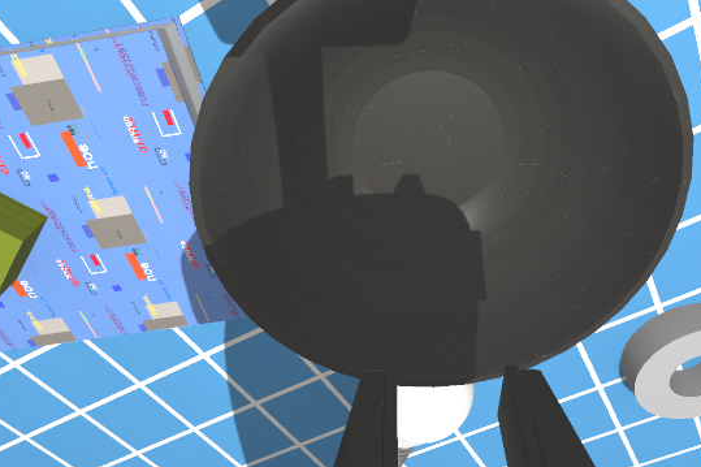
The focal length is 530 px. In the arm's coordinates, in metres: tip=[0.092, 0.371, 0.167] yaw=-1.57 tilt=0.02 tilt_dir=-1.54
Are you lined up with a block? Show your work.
Block: pixel (9, 240)
Spot straight below the gripper: (411, 121)
Error right in the picture ~ -0.147 m
Error up in the picture ~ -0.030 m
Picture right, in the arm's axes = (cos(yaw), sin(yaw)) = (cos(-1.57), sin(-1.57)) = (0.001, -1.000)
Picture up, in the arm's axes = (-sin(yaw), cos(yaw)) = (1.000, 0.001)
Move = error right * picture right + error up * picture up = -0.147 * (0.001, -1.000) + (-0.030) * (1.000, 0.001) = (-0.030, 0.147) m
Target = tip + move = (0.092, 0.371) + (-0.030, 0.147) = (0.062, 0.518) m
Length of the move = sqrt((-0.030)**2 + 0.147**2) = 0.150 m
Lined up (within 0.02 m)? 0.150 >= 0.02, so no
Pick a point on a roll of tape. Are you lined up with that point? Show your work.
Roll of tape: pixel (684, 342)
Spot straight below the gripper: (411, 121)
Error right in the picture ~ 0.137 m
Error up in the picture ~ -0.109 m
Picture right, in the arm's axes = (cos(yaw), sin(yaw)) = (cos(-1.57), sin(-1.57)) = (0.001, -1.000)
Picture up, in the arm's axes = (-sin(yaw), cos(yaw)) = (1.000, 0.001)
Move = error right * picture right + error up * picture up = 0.137 * (0.001, -1.000) + (-0.109) * (1.000, 0.001) = (-0.109, -0.137) m
Target = tip + move = (0.092, 0.371) + (-0.109, -0.137) = (-0.017, 0.234) m
Length of the move = sqrt((-0.109)**2 + (-0.137)**2) = 0.175 m
Lined up (within 0.02 m)? 0.175 >= 0.02, so no
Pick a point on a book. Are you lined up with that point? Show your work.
Book: pixel (100, 185)
Spot straight below the gripper: (411, 121)
Error right in the picture ~ -0.118 m
Error up in the picture ~ -0.017 m
Picture right, in the arm's axes = (cos(yaw), sin(yaw)) = (cos(-1.57), sin(-1.57)) = (0.001, -1.000)
Picture up, in the arm's axes = (-sin(yaw), cos(yaw)) = (1.000, 0.001)
Move = error right * picture right + error up * picture up = -0.118 * (0.001, -1.000) + (-0.017) * (1.000, 0.001) = (-0.017, 0.118) m
Target = tip + move = (0.092, 0.371) + (-0.017, 0.118) = (0.075, 0.489) m
Length of the move = sqrt((-0.017)**2 + 0.118**2) = 0.119 m
Lined up (within 0.02 m)? 0.119 >= 0.02, so no
